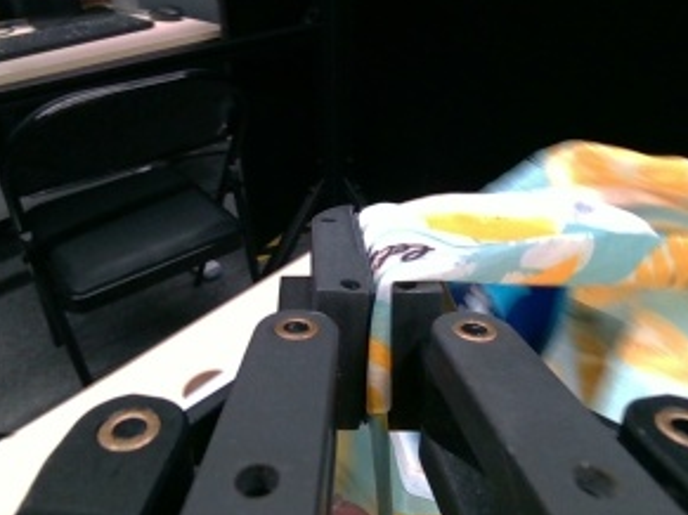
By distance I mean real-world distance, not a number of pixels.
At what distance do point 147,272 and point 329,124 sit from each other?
0.670 meters

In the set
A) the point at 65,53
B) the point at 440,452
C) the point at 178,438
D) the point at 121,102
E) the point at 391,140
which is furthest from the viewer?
the point at 391,140

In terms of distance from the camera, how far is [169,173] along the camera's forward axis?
1.266 metres

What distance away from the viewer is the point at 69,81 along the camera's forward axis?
0.933 meters

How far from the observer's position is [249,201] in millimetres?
1462

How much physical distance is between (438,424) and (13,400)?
1455mm

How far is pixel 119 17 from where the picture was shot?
1312mm

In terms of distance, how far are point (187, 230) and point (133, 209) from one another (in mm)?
163

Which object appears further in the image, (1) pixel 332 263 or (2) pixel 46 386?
(2) pixel 46 386

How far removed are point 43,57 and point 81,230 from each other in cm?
37.0

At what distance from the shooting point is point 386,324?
0.088m

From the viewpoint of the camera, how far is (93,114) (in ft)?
2.494

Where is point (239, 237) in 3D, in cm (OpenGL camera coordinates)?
(-23.1, 4.5, -112.4)

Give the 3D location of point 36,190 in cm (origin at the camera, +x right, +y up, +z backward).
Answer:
(-51.1, 11.2, -82.4)

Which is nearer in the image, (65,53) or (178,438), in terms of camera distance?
(178,438)

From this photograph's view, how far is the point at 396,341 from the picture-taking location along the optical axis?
0.088 metres

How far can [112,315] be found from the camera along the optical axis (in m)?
1.481

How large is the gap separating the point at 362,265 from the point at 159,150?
3.107 ft

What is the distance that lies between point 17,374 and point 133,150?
787 millimetres

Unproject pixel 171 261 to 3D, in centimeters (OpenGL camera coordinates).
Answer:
(-35.1, -0.7, -102.5)

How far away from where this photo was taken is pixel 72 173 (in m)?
0.842

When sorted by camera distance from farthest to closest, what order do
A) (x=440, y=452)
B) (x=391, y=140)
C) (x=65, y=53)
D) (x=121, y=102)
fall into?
(x=391, y=140) > (x=65, y=53) > (x=121, y=102) > (x=440, y=452)

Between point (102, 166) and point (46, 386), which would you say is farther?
point (46, 386)
